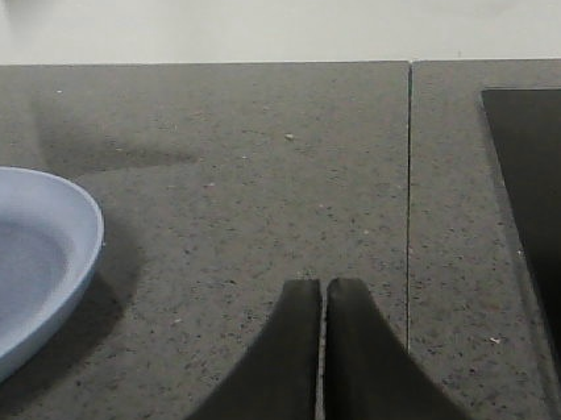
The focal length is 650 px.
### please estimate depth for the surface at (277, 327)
About 9.9 cm.

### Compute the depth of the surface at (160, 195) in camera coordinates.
It's about 42.7 cm away.

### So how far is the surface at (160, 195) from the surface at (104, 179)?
About 5.0 cm apart.

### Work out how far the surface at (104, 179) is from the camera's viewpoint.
About 45.3 cm from the camera.

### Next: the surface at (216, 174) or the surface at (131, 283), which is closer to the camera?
The surface at (131, 283) is closer to the camera.

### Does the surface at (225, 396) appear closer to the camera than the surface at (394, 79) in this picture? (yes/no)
Yes

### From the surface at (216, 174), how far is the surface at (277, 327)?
Around 35.2 cm.

